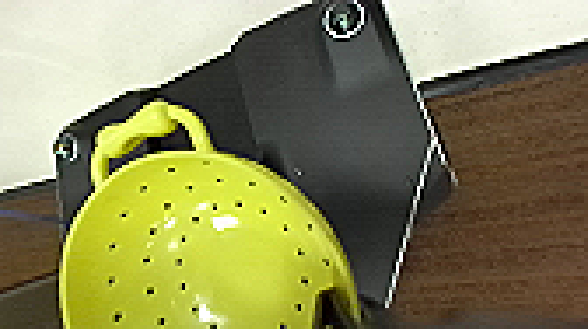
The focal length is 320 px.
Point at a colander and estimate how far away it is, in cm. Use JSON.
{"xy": [204, 250], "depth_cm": 15.7}
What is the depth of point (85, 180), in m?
0.585
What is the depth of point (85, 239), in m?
0.139
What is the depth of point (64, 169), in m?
0.609
